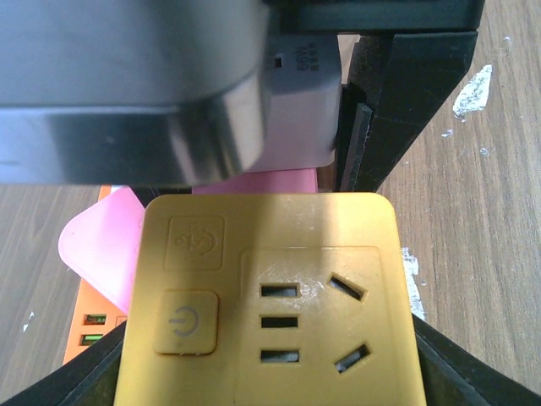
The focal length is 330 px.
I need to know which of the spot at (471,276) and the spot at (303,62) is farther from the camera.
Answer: Comparing the spot at (303,62) and the spot at (471,276), the more distant object is the spot at (471,276).
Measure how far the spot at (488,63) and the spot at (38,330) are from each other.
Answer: The segment joining the spot at (488,63) and the spot at (38,330) has a length of 13.1 inches.
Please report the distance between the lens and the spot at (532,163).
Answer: In this image, the depth of the spot at (532,163) is roughly 5.3 inches.
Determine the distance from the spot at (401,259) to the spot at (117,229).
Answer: Going straight from the spot at (401,259) to the spot at (117,229) covers 4.6 inches.
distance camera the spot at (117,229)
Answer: The distance from the camera to the spot at (117,229) is 5.6 inches.
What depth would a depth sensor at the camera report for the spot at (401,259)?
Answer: From the look of it, the spot at (401,259) is 2.8 inches from the camera.
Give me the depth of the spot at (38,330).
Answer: The camera sees the spot at (38,330) at a depth of 9.6 inches.
